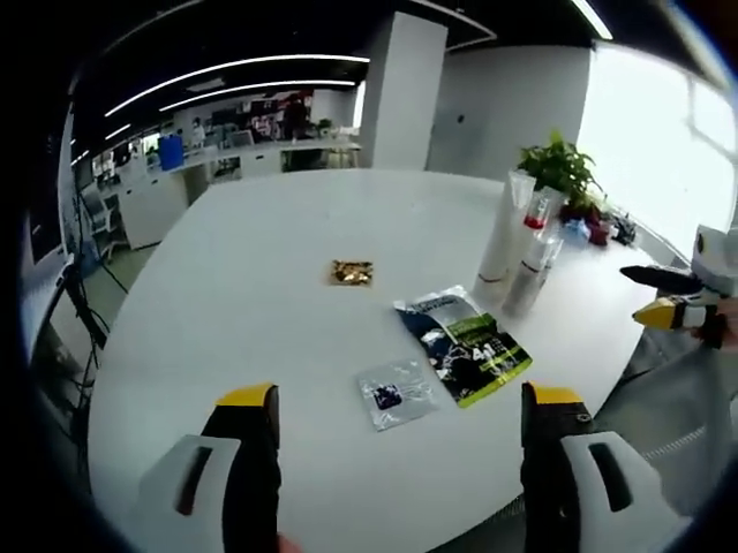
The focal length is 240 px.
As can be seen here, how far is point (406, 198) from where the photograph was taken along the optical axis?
71.6 cm

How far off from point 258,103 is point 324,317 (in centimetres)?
499.3

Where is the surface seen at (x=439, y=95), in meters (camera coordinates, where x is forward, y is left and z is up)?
(2.754, -0.689, 2.772)

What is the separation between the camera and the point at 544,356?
0.875 feet

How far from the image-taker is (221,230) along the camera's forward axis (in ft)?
1.45

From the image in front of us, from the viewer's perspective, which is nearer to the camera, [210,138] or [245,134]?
[245,134]

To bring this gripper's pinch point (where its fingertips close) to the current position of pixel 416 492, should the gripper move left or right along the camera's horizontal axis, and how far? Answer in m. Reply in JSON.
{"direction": "right", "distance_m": 0.021}

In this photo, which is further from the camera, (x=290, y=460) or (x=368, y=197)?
(x=368, y=197)

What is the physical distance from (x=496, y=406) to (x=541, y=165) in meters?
0.97

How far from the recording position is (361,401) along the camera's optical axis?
0.21 metres

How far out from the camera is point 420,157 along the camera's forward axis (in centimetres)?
273.7

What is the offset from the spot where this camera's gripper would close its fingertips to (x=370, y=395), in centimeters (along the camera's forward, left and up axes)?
(8.8, 1.8, -5.5)

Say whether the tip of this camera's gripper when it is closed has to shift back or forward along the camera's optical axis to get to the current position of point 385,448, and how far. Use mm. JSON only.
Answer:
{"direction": "forward", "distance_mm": 46}

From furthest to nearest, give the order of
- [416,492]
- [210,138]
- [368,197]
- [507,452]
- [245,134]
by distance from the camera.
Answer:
[210,138]
[245,134]
[368,197]
[507,452]
[416,492]

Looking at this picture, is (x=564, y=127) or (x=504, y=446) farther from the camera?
(x=564, y=127)

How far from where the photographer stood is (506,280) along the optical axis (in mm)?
344

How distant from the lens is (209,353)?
0.21m

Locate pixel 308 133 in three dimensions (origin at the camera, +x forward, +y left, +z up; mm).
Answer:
(2974, 1260, 2238)

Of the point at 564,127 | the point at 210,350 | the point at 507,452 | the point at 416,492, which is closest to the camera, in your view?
the point at 416,492

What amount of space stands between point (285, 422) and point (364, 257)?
292 mm

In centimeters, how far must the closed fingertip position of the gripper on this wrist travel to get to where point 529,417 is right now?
7.6

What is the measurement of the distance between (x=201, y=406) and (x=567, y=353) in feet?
1.49

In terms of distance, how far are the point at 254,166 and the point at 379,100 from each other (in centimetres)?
148.5

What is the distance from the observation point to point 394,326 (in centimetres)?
28.8

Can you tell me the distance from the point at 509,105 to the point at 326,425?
312.8 centimetres

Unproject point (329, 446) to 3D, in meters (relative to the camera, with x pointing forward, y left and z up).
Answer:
(0.165, 0.053, -0.136)

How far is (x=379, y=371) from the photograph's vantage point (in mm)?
236
